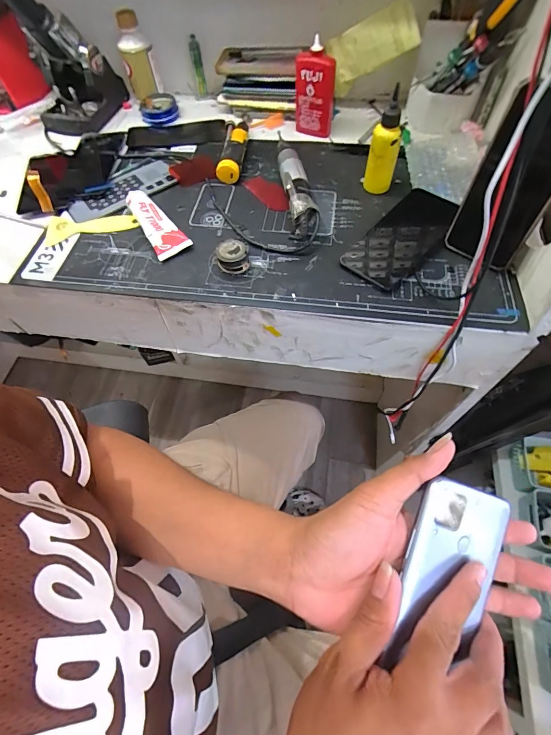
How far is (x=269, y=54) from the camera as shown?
22.22 inches

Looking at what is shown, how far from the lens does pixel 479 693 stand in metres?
0.21

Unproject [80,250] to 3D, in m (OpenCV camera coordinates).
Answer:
(-0.246, -0.147, 0.452)

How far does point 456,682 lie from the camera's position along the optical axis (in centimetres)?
21.3

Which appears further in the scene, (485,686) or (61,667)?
(485,686)

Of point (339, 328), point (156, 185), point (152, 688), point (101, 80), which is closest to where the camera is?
point (152, 688)

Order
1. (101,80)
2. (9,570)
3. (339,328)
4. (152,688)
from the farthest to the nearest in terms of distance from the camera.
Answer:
(101,80) → (339,328) → (152,688) → (9,570)

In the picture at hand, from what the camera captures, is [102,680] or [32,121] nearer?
[102,680]

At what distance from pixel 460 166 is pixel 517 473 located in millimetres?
606

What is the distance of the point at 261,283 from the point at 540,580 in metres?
0.36

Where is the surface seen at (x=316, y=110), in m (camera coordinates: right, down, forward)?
(0.062, -0.390, 0.546)

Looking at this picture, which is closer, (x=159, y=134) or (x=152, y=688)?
(x=152, y=688)

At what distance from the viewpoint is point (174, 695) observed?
9.29 inches

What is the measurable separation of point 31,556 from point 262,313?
0.997 feet

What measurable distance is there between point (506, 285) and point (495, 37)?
32.8cm

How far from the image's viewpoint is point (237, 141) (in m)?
0.53

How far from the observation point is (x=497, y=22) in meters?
0.45

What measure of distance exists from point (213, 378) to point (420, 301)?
0.90 meters

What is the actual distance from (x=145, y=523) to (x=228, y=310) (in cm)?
23.6

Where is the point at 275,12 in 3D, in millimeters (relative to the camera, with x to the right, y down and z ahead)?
(0, -631, 639)

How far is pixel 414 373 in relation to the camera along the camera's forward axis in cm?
46.8

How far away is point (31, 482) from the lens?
222 millimetres

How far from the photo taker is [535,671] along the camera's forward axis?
595mm
